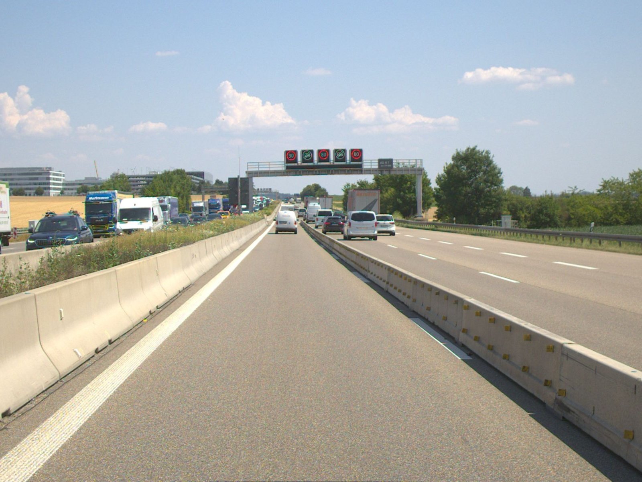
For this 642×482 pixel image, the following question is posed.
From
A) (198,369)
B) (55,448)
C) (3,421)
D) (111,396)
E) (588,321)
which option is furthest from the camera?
(588,321)

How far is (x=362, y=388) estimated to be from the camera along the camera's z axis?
12.2m

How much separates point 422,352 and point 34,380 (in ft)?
17.8

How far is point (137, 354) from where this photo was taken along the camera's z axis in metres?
15.0

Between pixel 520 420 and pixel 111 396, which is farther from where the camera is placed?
pixel 111 396

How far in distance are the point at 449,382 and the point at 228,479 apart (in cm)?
506

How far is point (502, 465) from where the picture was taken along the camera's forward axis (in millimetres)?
8499

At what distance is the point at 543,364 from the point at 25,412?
14.5ft

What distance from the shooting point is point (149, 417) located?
10370mm

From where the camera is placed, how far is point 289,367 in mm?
13805

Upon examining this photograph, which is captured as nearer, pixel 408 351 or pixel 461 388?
pixel 461 388

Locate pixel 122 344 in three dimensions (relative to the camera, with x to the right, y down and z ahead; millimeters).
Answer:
(-2319, 1203, 16015)

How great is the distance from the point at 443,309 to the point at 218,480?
12438mm

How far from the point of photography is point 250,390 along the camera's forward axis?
12.1m

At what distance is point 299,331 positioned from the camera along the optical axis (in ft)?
59.7

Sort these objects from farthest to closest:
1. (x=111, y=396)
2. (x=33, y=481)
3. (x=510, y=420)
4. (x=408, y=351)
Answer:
1. (x=408, y=351)
2. (x=111, y=396)
3. (x=510, y=420)
4. (x=33, y=481)

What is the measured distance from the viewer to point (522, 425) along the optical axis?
1008 centimetres

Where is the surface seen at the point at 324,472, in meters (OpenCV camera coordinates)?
(0.02, 1.37, 8.19)

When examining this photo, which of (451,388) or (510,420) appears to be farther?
(451,388)

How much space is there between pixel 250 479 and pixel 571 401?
3.36 meters

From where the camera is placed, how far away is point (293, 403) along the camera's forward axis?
11166 millimetres

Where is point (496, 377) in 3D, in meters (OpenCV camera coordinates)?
(1.67, 1.29, 13.10)

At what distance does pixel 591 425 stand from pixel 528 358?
302 centimetres
